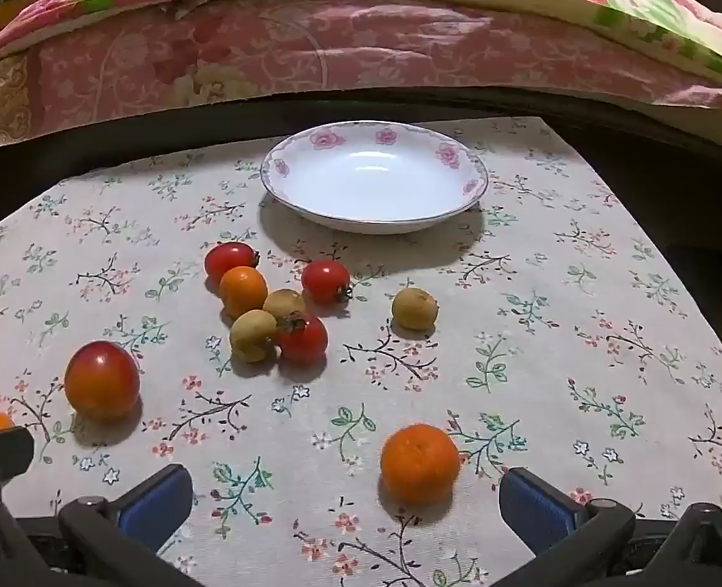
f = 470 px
estimated depth of the surface at (266, 232) = 35.7 cm
the surface at (80, 219) observed depth = 37.8 cm
the surface at (151, 447) observed depth = 21.6 cm
measured depth of the surface at (652, 91) = 44.3 cm
range to the surface at (317, 141) = 42.6 cm
